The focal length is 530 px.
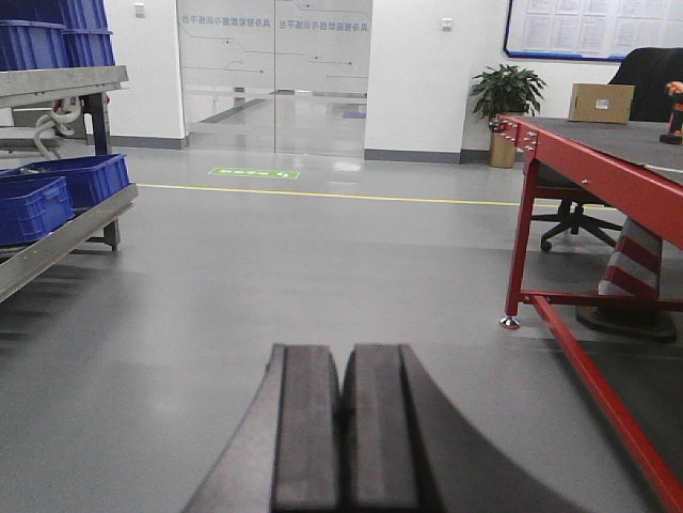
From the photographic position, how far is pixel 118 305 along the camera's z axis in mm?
2141

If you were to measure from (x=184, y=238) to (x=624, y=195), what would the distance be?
7.341 ft

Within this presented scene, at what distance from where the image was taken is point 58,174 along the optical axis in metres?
2.136

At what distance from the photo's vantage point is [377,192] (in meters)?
3.996

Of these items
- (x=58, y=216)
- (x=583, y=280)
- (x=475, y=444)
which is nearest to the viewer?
(x=475, y=444)

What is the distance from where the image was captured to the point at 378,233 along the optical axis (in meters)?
3.116

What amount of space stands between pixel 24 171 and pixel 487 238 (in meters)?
2.374

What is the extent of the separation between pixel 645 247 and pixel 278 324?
4.704ft

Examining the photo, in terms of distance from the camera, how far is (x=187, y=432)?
1458 millimetres

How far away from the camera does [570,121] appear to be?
7.347 feet

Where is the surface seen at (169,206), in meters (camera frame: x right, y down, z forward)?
(-1.130, -0.224, 3.457)

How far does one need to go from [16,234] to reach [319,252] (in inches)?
54.57

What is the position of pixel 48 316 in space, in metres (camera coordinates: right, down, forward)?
(-1.121, 0.288, 2.036)

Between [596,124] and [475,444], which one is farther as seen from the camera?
[596,124]

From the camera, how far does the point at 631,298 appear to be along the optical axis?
2083 millimetres

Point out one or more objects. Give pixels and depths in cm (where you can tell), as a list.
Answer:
- package (600,104): 220.1 cm
- striped cone (630,273): 208.8 cm
- red table (598,160): 143.0 cm
- scanner gun (678,110)

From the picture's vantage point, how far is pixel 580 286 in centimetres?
249.5

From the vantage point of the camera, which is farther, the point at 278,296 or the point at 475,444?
the point at 278,296
